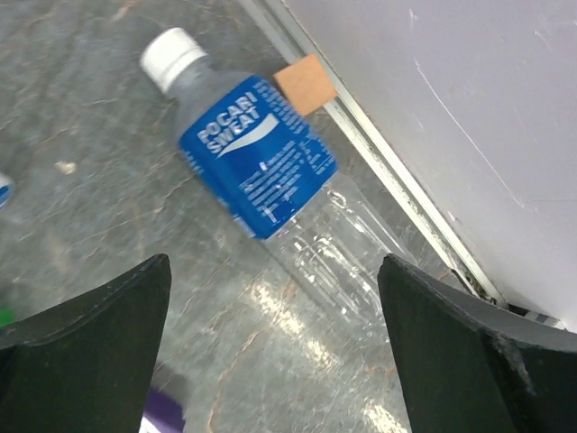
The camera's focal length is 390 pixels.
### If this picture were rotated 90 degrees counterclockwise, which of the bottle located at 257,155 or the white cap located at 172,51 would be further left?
the white cap

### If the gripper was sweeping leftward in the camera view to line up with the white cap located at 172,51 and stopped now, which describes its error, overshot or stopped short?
stopped short

